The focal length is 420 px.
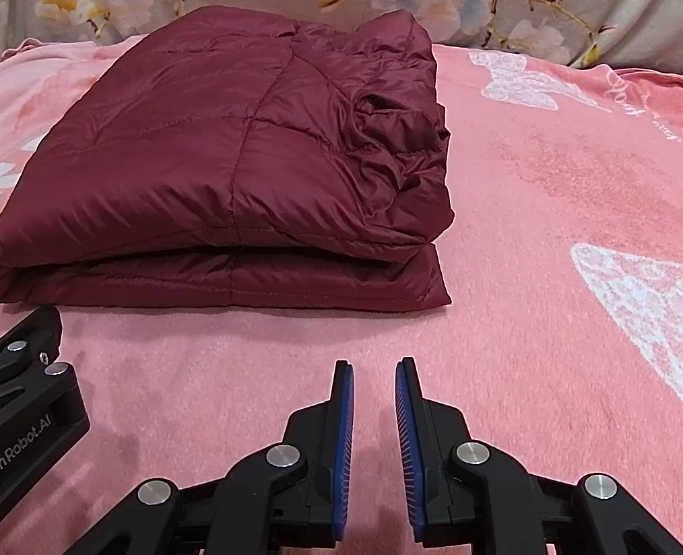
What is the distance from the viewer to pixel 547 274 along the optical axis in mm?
203

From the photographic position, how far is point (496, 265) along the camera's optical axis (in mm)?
209

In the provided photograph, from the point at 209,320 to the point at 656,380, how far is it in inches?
8.08

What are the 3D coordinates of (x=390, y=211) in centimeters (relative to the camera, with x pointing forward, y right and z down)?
(16.1, 1.9, -2.6)

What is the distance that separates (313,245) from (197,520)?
112 mm

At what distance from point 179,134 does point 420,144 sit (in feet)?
0.351

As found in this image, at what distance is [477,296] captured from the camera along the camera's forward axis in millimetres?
192

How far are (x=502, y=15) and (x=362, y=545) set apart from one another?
0.804 m

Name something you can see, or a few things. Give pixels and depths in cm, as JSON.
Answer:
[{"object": "pink blanket", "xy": [603, 237], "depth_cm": 22.9}]

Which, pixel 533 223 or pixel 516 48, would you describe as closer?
pixel 533 223

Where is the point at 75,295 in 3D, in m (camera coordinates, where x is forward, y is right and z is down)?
(0.177, -0.133, 0.009)

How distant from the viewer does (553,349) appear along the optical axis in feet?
0.538

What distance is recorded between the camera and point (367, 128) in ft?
0.580

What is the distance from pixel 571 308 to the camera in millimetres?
183

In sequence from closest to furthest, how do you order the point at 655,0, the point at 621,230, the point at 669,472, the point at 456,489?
the point at 456,489, the point at 669,472, the point at 621,230, the point at 655,0

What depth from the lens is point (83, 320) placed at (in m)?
0.179

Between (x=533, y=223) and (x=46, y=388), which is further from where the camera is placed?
(x=533, y=223)

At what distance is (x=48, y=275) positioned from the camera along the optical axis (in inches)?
6.71
